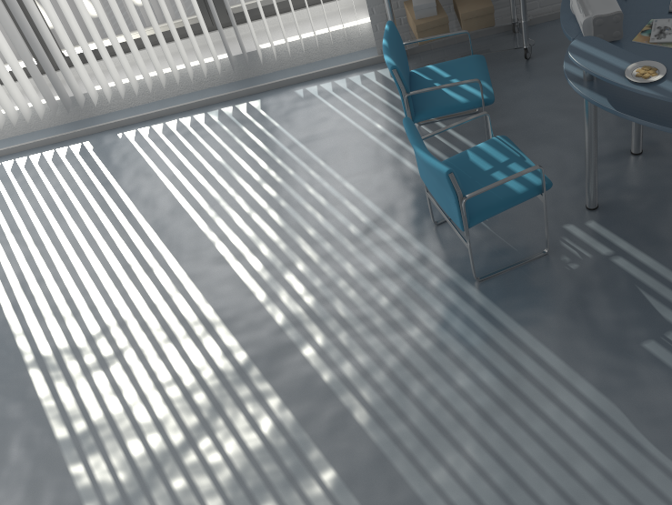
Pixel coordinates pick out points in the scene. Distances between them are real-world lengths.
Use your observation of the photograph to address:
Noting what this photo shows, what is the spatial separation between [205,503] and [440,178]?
5.60 ft

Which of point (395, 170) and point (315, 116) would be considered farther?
point (315, 116)

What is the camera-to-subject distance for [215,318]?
13.6 ft

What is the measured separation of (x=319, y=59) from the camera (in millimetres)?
5790

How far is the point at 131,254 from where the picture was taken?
15.4 feet

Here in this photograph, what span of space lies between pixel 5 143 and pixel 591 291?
14.3ft

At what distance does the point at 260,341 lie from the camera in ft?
13.0

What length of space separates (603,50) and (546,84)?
59.4 inches

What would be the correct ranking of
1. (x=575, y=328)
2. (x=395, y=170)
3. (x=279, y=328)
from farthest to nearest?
(x=395, y=170) > (x=279, y=328) > (x=575, y=328)

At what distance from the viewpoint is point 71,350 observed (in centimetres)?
423

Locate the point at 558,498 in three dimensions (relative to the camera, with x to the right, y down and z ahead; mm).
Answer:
(843, 929, 2985)

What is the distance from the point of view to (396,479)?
3216 mm

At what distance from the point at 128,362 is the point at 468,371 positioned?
171 centimetres

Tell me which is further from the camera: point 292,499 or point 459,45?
point 459,45

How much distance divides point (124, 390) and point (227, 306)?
2.18 feet

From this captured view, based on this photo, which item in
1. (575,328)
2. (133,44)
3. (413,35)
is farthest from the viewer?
(133,44)

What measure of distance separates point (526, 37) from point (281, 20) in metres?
1.65

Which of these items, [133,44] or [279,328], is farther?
[133,44]

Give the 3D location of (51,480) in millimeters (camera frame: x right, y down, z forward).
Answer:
(-1279, 1027, 3635)

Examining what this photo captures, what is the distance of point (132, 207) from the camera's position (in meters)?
5.03

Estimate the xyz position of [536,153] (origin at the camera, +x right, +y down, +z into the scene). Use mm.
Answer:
(1117, -553, 4490)

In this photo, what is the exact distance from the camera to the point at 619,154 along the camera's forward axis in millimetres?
4316

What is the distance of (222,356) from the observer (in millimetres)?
3941
